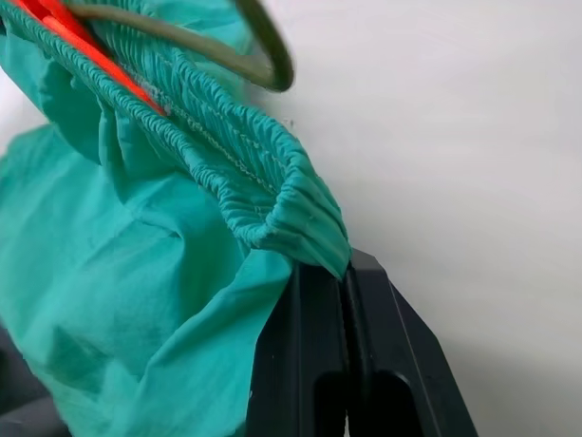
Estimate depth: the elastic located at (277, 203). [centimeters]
Around 7.1 cm.
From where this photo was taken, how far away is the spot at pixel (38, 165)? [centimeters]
The depth is 24.3 cm.
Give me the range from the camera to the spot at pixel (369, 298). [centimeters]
Roughly 6.8 cm.
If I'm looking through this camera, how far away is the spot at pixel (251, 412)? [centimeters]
Around 5.6 cm.
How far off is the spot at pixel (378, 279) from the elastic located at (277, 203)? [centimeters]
~2.4 cm
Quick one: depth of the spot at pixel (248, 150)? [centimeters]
Depth: 8.2 cm.
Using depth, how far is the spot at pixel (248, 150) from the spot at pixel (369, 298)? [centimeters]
Estimated: 4.1 cm.
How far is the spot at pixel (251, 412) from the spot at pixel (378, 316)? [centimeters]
Somewhere around 2.6 cm.
